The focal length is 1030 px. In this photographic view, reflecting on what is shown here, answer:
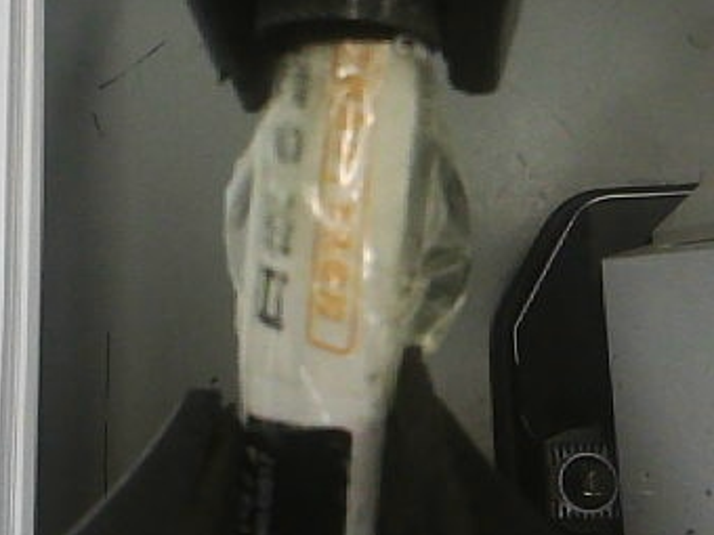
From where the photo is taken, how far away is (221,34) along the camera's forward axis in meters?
0.108

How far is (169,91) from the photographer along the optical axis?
1.170m

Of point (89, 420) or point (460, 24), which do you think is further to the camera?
point (89, 420)

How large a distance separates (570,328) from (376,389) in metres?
0.870

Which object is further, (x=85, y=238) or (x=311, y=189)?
(x=85, y=238)

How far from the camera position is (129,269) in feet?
3.727

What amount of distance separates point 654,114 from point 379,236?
1.082m

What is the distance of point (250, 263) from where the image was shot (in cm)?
11.3

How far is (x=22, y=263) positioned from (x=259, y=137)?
1.118ft

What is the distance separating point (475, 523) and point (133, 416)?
1.062 meters

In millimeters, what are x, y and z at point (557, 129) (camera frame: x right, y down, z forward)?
(219, -152, 1133)

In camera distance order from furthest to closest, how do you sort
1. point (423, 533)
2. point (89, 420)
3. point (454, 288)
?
point (89, 420) → point (454, 288) → point (423, 533)

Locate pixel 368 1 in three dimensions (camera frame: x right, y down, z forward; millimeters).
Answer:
(1, -26, 101)

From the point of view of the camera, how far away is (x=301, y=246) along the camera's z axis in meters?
0.109

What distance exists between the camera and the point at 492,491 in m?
0.096

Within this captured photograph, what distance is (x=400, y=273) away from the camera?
0.366 feet

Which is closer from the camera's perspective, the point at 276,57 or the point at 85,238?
the point at 276,57

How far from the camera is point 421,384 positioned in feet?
0.374

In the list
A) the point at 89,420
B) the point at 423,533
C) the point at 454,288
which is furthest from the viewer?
the point at 89,420

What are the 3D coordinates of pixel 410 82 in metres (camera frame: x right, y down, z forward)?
(0.006, -0.019, 0.108)

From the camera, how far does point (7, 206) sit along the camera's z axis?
42.7 cm

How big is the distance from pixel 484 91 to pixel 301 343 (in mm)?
35

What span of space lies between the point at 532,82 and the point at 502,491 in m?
1.085
